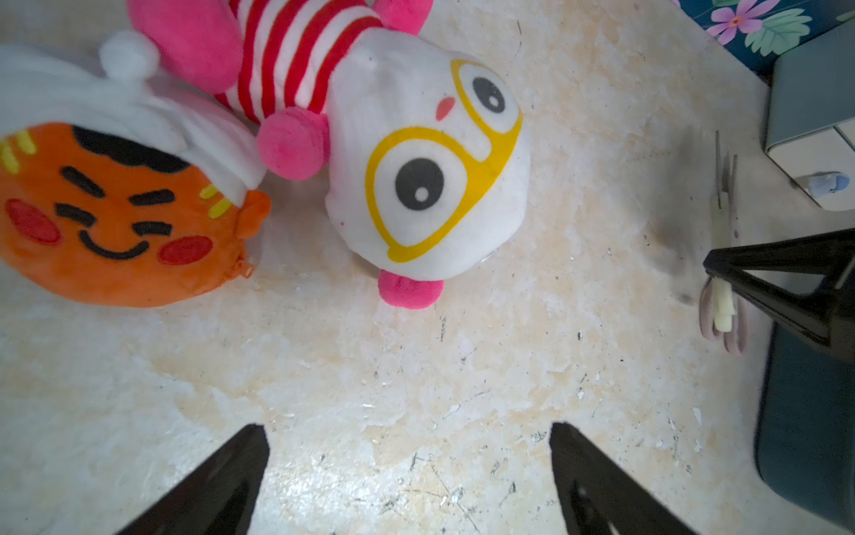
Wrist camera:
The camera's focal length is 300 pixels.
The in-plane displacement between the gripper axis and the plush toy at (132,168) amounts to 0.105 meters to the left and 0.069 meters up.
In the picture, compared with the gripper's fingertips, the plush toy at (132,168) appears higher.
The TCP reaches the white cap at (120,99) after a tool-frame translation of 0.103 meters to the left, 0.091 meters up and 0.056 meters forward.
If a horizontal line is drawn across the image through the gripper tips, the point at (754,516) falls below it.
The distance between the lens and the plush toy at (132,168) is 0.112 meters.
